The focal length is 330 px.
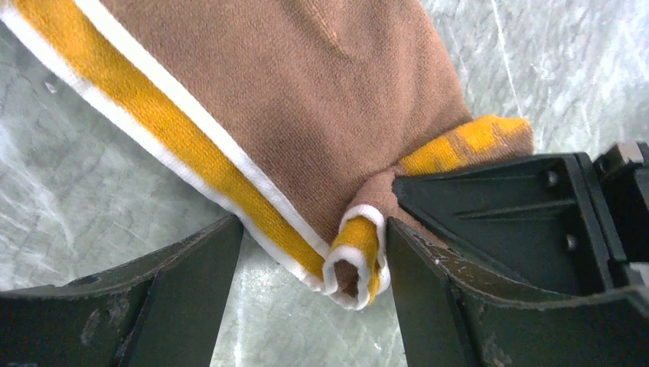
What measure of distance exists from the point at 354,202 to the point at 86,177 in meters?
0.108

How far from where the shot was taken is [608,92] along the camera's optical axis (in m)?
0.285

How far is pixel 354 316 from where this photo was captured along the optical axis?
0.193 meters

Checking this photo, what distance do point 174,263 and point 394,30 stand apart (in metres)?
0.133

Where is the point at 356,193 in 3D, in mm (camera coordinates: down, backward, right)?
(4, -155, 15)

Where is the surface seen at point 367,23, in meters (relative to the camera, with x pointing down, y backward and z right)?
(-0.073, -0.148, 0.020)

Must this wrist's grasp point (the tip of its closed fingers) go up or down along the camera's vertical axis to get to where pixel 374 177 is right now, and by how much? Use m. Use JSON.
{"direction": "up", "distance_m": 0.021}

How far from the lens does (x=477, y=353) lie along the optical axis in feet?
0.211

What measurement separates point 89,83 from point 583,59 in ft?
1.088

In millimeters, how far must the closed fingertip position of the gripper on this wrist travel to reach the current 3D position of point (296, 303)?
52

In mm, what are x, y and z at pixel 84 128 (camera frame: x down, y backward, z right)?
(-21, -122, -89)

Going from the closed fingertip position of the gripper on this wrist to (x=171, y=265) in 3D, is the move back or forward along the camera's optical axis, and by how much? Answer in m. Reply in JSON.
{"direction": "back", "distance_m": 0.060}

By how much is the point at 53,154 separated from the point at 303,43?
10.3cm

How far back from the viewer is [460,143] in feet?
0.519

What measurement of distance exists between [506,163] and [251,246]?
0.123 meters

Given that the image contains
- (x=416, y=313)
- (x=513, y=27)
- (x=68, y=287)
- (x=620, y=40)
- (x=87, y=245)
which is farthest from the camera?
(x=620, y=40)

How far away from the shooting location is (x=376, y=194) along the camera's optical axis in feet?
0.498

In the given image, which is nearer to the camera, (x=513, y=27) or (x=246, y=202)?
(x=246, y=202)

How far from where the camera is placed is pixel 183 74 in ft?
0.390

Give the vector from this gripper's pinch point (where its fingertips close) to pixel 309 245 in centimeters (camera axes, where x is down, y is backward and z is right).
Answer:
(1.0, -0.5, 0.0)

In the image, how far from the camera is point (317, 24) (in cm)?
13.6

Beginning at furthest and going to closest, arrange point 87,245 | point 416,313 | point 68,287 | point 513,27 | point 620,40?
point 620,40 → point 513,27 → point 87,245 → point 416,313 → point 68,287

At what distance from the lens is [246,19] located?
0.126m

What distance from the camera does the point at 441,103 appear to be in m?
0.171

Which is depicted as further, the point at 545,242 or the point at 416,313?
the point at 545,242

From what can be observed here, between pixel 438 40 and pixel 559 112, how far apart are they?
157 millimetres
